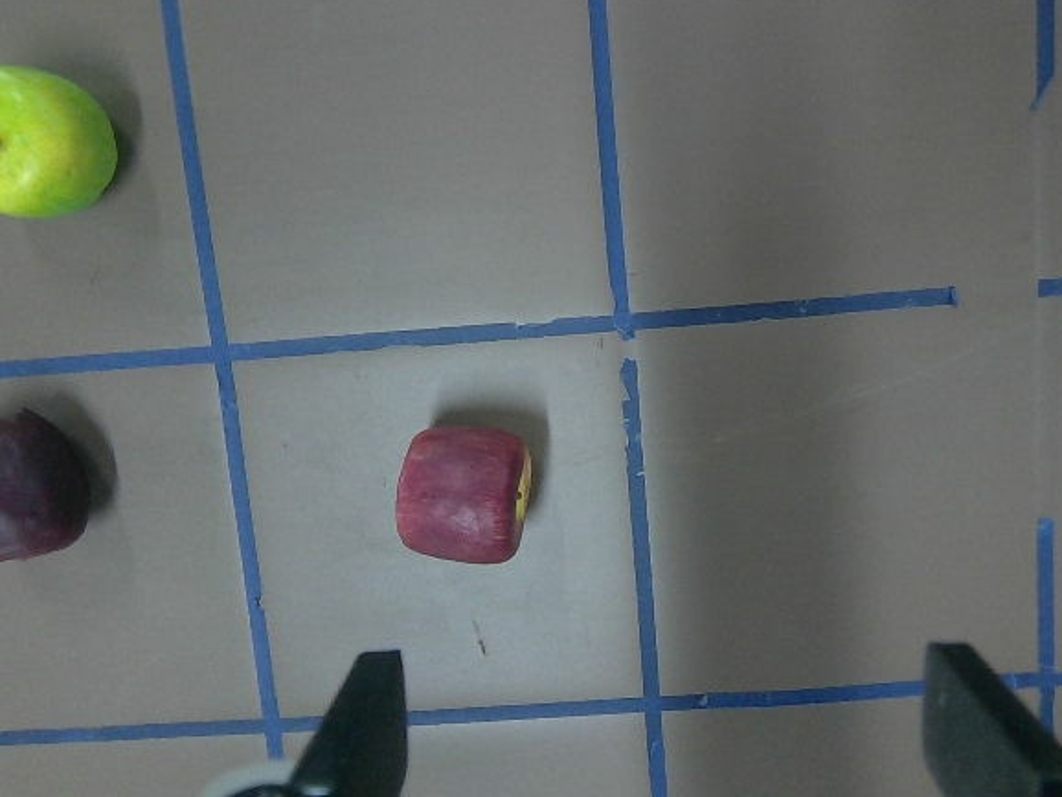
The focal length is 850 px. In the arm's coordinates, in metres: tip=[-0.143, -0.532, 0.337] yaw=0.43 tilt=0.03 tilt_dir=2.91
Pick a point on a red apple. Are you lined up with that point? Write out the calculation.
Red apple: pixel (462, 493)
Where the gripper would land: (633, 402)
Offset right in the image: about -0.092 m
Offset up in the image: about -0.037 m
Image right, in the arm's axes = (cos(yaw), sin(yaw)) = (cos(0.43), sin(0.43)) = (0.909, 0.417)
Image up, in the arm's axes = (-sin(yaw), cos(yaw)) = (-0.417, 0.909)
Move = offset right * image right + offset up * image up = -0.092 * (0.909, 0.417) + (-0.037) * (-0.417, 0.909) = (-0.068, -0.072) m
New position = tip + move = (-0.143, -0.532) + (-0.068, -0.072) = (-0.211, -0.604) m
Length of the move = sqrt((-0.068)^2 + (-0.072)^2) = 0.099 m
Lined up (within 0.02 m)? 0.099 >= 0.02, so no
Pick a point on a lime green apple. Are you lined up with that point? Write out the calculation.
Lime green apple: pixel (52, 142)
Where the gripper would land: (633, 402)
Offset right in the image: about -0.296 m
Offset up in the image: about 0.149 m
Image right, in the arm's axes = (cos(yaw), sin(yaw)) = (cos(0.43), sin(0.43)) = (0.909, 0.417)
Image up, in the arm's axes = (-sin(yaw), cos(yaw)) = (-0.417, 0.909)
Move = offset right * image right + offset up * image up = -0.296 * (0.909, 0.417) + 0.149 * (-0.417, 0.909) = (-0.331, 0.012) m
New position = tip + move = (-0.143, -0.532) + (-0.331, 0.012) = (-0.474, -0.520) m
Length of the move = sqrt((-0.331)^2 + 0.012^2) = 0.331 m
Lined up (within 0.02 m)? 0.331 >= 0.02, so no
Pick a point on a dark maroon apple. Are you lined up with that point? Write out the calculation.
Dark maroon apple: pixel (37, 485)
Where the gripper would land: (633, 402)
Offset right in the image: about -0.332 m
Offset up in the image: about -0.035 m
Image right, in the arm's axes = (cos(yaw), sin(yaw)) = (cos(0.43), sin(0.43)) = (0.909, 0.417)
Image up, in the arm's axes = (-sin(yaw), cos(yaw)) = (-0.417, 0.909)
Move = offset right * image right + offset up * image up = -0.332 * (0.909, 0.417) + (-0.035) * (-0.417, 0.909) = (-0.287, -0.170) m
New position = tip + move = (-0.143, -0.532) + (-0.287, -0.170) = (-0.430, -0.702) m
Length of the move = sqrt((-0.287)^2 + (-0.170)^2) = 0.334 m
Lined up (within 0.02 m)? 0.334 >= 0.02, so no
